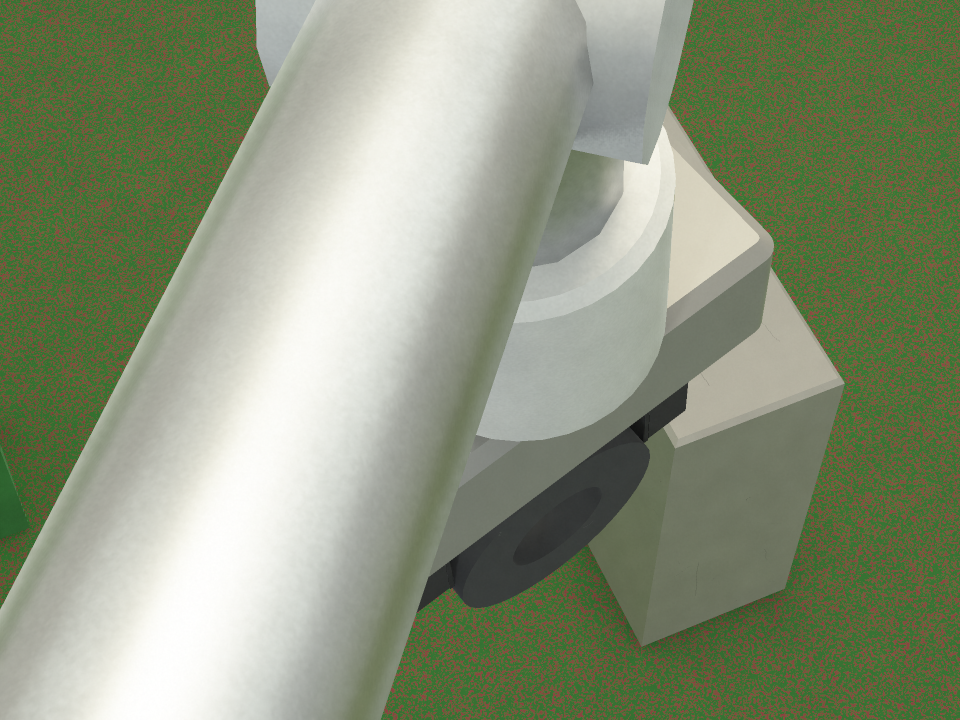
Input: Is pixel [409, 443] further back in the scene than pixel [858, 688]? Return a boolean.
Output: false
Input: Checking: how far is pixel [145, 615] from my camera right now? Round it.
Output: 21 centimeters
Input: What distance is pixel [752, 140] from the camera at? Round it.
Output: 193 centimeters
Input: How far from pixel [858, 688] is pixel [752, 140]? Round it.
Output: 57 centimeters
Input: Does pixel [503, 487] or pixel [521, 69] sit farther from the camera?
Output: pixel [503, 487]
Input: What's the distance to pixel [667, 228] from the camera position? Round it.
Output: 40 centimeters
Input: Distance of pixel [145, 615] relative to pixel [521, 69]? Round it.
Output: 11 centimeters
